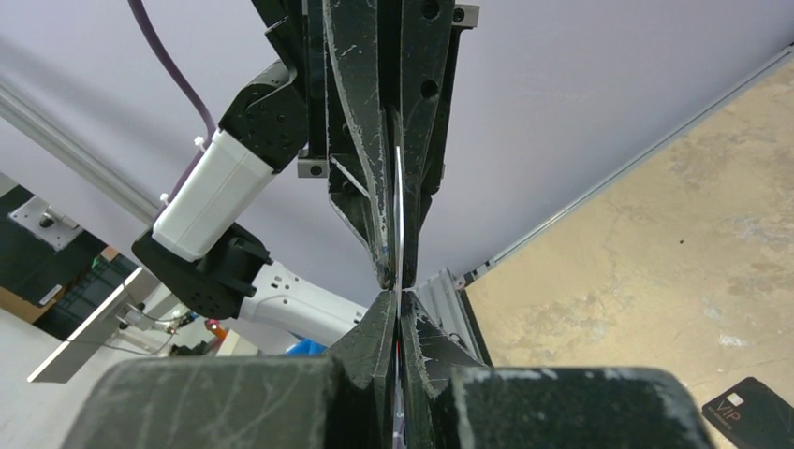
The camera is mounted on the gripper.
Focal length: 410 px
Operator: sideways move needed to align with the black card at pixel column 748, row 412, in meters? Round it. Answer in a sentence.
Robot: The side offset from the fingertips to the black card at pixel column 748, row 412 works out to 0.31 meters right.
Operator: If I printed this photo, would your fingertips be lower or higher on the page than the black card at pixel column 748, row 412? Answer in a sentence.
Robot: The fingertips are higher in the photo.
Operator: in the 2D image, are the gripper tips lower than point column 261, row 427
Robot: No.
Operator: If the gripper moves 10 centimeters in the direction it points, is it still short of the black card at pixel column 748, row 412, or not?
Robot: no
